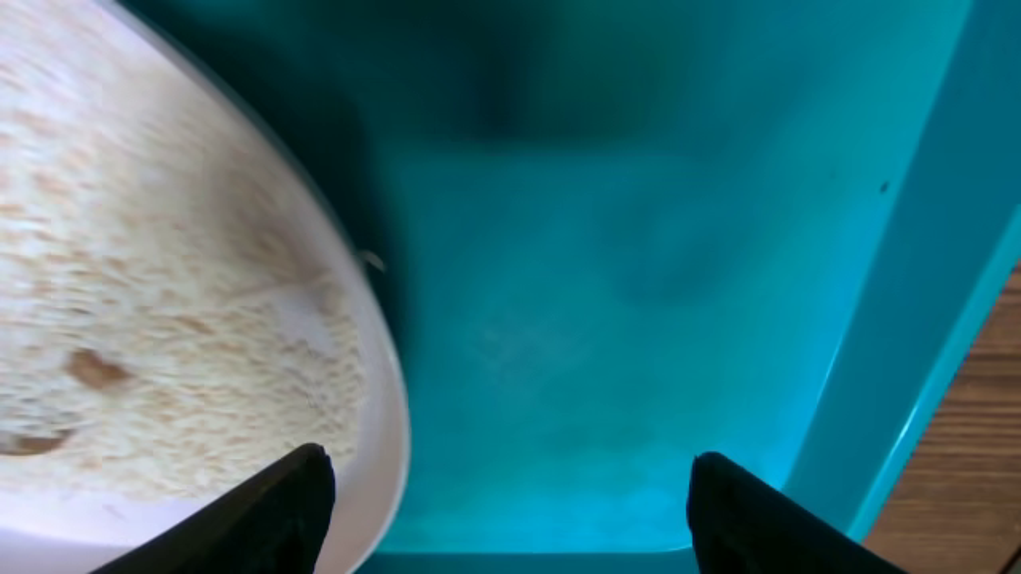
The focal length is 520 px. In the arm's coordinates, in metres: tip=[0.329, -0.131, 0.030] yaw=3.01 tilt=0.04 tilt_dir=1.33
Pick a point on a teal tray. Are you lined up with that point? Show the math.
Teal tray: at (675, 193)
Where the gripper would land: (508, 364)
Offset right in the picture ~ 0.033 m
Offset up in the picture ~ 0.044 m
Picture right, in the arm's axes = (cos(yaw), sin(yaw)) = (cos(3.01), sin(3.01)) = (-0.991, 0.131)
Picture up, in the arm's axes = (-sin(yaw), cos(yaw)) = (-0.131, -0.991)
Move = offset right * picture right + offset up * picture up = 0.033 * (-0.991, 0.131) + 0.044 * (-0.131, -0.991) = (-0.038, -0.039) m
Target = tip + move = (0.329, -0.131) + (-0.038, -0.039) = (0.291, -0.170) m
Length of the move = sqrt((-0.038)**2 + (-0.039)**2) = 0.054 m
Lined up (within 0.02 m)? 0.054 >= 0.02, so no
